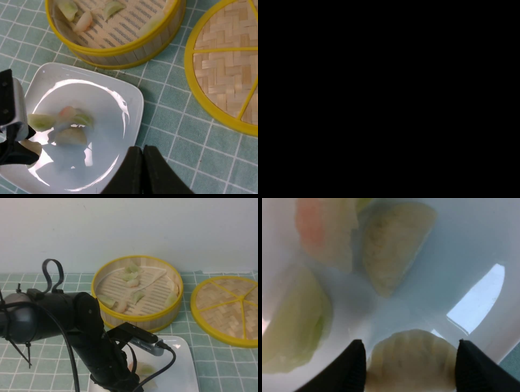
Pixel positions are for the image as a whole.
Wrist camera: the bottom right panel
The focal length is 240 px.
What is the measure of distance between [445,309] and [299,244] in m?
0.097

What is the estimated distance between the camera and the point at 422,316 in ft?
0.520

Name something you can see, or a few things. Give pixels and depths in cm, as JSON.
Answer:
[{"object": "cream-white dumpling", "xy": [411, 362], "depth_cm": 10.5}, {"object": "pale green dumpling", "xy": [294, 319], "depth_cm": 13.4}]

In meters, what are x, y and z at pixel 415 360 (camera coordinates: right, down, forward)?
(0.011, 0.029, 0.106)

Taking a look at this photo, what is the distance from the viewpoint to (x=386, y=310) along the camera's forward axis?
151mm

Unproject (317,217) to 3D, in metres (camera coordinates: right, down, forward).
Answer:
(-0.038, -0.040, 0.129)

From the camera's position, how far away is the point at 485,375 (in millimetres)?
81

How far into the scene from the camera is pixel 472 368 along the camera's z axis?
0.091 meters

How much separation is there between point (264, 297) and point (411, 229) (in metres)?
0.086

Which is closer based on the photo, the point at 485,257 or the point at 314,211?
the point at 314,211

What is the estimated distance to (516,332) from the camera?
0.184 metres

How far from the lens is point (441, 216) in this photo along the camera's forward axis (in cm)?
14.8

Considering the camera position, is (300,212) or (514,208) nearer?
(300,212)

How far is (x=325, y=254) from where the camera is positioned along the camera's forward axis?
13.4 cm

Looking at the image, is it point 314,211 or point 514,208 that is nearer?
point 314,211

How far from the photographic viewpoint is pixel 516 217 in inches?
6.38

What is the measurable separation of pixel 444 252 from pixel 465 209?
29 mm
